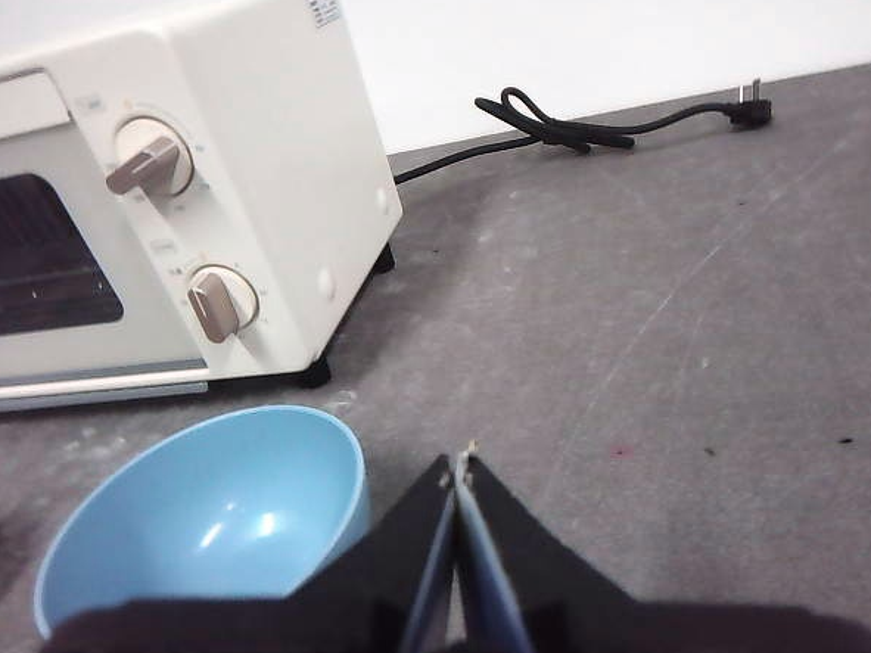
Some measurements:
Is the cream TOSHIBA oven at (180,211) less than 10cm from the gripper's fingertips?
No

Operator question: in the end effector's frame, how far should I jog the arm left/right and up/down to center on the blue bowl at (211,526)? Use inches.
4.3in to the left, then 4.4in down

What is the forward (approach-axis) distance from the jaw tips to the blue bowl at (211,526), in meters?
0.131m

